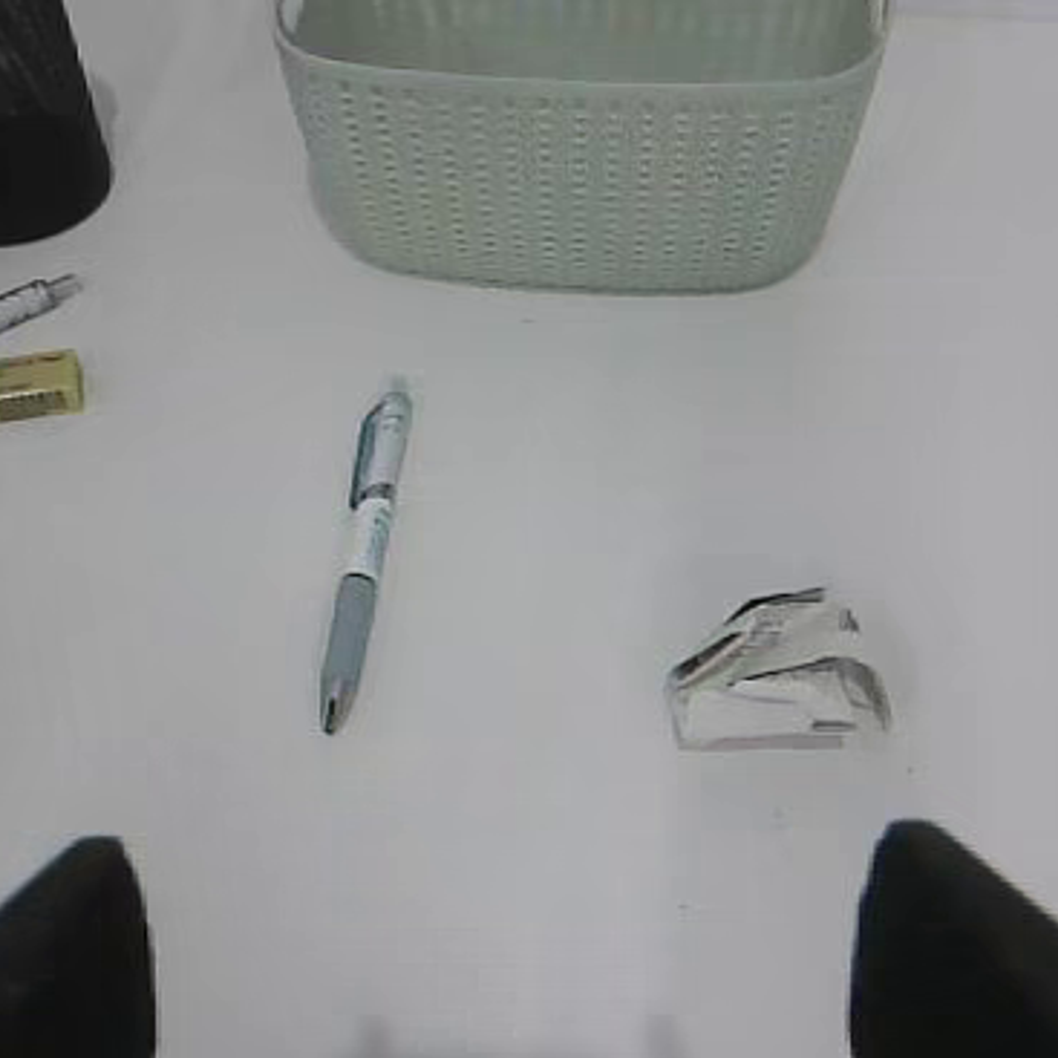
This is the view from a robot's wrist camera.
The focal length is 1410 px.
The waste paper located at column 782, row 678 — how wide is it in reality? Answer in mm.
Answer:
56 mm
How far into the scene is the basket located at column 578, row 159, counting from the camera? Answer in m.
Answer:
0.469 m
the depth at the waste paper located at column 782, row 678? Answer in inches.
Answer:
15.8 in
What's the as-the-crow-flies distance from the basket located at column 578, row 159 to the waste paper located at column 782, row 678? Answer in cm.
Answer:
19.0 cm
